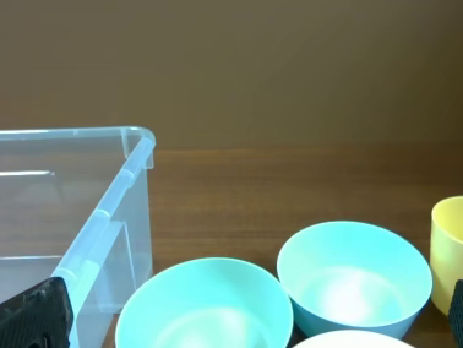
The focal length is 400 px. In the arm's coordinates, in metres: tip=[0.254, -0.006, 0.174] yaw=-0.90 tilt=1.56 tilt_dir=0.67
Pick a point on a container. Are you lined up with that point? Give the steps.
Container: pixel (17, 207)
Spot straight below the gripper: below the picture
Offset right in the picture ~ -0.237 m
Offset up in the picture ~ 0.237 m
Picture right, in the arm's axes = (cos(yaw), sin(yaw)) = (cos(-0.90), sin(-0.90)) = (0.622, -0.783)
Picture up, in the arm's axes = (-sin(yaw), cos(yaw)) = (0.783, 0.622)
Move = offset right * picture right + offset up * picture up = -0.237 * (0.622, -0.783) + 0.237 * (0.783, 0.622) = (0.038, 0.333) m
New position = tip + move = (0.254, -0.006) + (0.038, 0.333) = (0.292, 0.327) m
Length of the move = sqrt(0.038**2 + 0.333**2) = 0.335 m
Lined up (within 0.02 m)? 0.335 >= 0.02, so no
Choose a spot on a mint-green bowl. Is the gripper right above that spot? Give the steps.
Mint-green bowl: pixel (205, 325)
Spot straight below the gripper: below the picture
Offset right in the picture ~ -0.056 m
Offset up in the picture ~ 0.157 m
Picture right, in the arm's axes = (cos(yaw), sin(yaw)) = (cos(-0.90), sin(-0.90)) = (0.622, -0.783)
Picture up, in the arm's axes = (-sin(yaw), cos(yaw)) = (0.783, 0.622)
Move = offset right * picture right + offset up * picture up = -0.056 * (0.622, -0.783) + 0.157 * (0.783, 0.622) = (0.088, 0.142) m
New position = tip + move = (0.254, -0.006) + (0.088, 0.142) = (0.342, 0.136) m
Length of the move = sqrt(0.088**2 + 0.142**2) = 0.167 m
Lined up (within 0.02 m)? 0.167 >= 0.02, so no
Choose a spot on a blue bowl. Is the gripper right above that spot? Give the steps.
Blue bowl: pixel (354, 275)
Spot straight below the gripper: below the picture
Offset right in the picture ~ 0.074 m
Offset up in the picture ~ 0.213 m
Picture right, in the arm's axes = (cos(yaw), sin(yaw)) = (cos(-0.90), sin(-0.90)) = (0.622, -0.783)
Picture up, in the arm's axes = (-sin(yaw), cos(yaw)) = (0.783, 0.622)
Move = offset right * picture right + offset up * picture up = 0.074 * (0.622, -0.783) + 0.213 * (0.783, 0.622) = (0.213, 0.075) m
New position = tip + move = (0.254, -0.006) + (0.213, 0.075) = (0.467, 0.069) m
Length of the move = sqrt(0.213**2 + 0.075**2) = 0.226 m
Lined up (within 0.02 m)? 0.226 >= 0.02, so no
